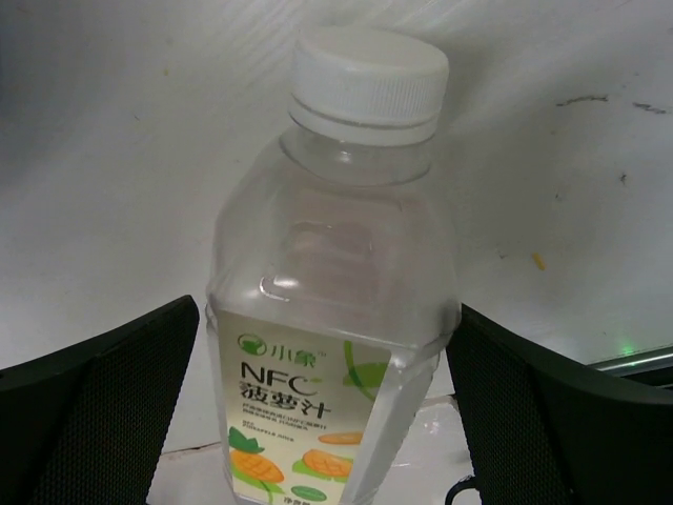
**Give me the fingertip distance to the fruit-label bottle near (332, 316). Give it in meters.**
0.034 meters

